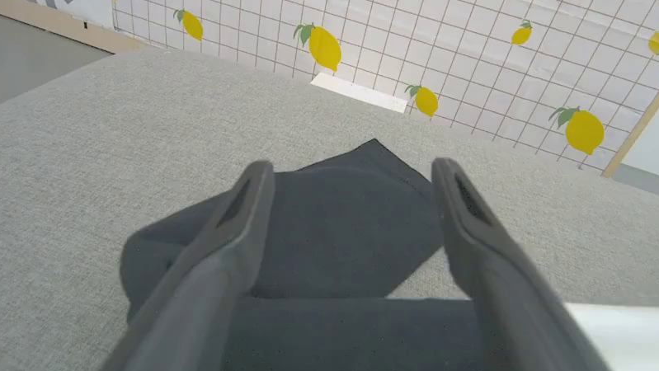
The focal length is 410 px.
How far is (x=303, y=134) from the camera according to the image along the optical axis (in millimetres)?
331

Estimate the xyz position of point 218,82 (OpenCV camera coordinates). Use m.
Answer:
(-0.110, -0.102, 0.390)

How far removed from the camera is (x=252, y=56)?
95.4 centimetres

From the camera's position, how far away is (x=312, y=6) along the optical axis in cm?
84.7

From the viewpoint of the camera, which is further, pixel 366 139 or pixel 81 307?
pixel 366 139

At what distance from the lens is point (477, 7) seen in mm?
753

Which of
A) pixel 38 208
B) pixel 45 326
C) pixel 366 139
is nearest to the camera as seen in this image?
pixel 45 326

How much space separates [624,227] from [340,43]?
700 millimetres

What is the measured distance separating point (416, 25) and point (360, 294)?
0.727 meters

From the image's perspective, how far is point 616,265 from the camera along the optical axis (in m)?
0.275

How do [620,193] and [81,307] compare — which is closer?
[81,307]

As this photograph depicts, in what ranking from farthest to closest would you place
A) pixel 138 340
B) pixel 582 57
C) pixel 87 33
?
pixel 87 33, pixel 582 57, pixel 138 340

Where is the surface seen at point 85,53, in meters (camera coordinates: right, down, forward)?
(-0.662, -0.358, 1.058)

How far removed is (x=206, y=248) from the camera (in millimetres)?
82

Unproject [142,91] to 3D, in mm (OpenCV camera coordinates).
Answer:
(-168, -84, 356)

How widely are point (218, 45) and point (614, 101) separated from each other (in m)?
0.886

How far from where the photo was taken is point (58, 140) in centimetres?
28.8

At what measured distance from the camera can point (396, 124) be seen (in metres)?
0.376

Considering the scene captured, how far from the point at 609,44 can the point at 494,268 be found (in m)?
0.862

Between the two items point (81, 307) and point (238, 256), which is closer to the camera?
point (238, 256)

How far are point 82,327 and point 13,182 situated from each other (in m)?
0.125

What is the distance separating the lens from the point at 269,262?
0.727 feet

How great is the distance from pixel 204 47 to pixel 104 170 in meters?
0.806
